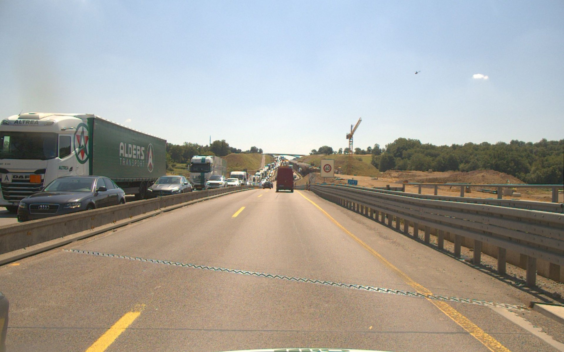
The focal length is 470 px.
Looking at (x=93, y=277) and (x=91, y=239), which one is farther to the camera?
(x=91, y=239)

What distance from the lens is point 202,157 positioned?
2256 inches

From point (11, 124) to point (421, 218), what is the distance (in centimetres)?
1552

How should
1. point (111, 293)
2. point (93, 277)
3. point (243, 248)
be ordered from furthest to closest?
point (243, 248)
point (93, 277)
point (111, 293)

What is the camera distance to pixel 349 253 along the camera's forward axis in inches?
381

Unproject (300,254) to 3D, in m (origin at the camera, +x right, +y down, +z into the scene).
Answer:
(0.28, 1.53, 9.34)

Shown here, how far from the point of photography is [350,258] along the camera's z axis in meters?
9.11

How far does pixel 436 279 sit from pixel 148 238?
6.98 meters

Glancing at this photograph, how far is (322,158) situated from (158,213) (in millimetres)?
26884

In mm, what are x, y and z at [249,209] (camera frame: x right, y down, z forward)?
(-1678, 1537, 21219)

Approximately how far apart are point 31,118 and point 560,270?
1804 cm

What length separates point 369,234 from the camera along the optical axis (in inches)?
516

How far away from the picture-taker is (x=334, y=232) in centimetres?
1358

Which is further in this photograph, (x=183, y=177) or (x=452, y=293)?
(x=183, y=177)

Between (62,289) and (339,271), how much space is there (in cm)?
407

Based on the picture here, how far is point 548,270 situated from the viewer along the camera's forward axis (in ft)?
26.0

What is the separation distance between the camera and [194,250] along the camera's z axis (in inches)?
385

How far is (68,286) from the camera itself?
6.42 meters

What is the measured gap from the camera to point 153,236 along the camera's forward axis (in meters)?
11.7

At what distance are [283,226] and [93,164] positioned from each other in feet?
35.8

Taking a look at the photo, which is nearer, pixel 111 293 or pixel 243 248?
pixel 111 293

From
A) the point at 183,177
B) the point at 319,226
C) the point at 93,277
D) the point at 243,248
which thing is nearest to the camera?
the point at 93,277

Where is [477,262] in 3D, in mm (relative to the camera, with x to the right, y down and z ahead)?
(3692, 1647, 9190)
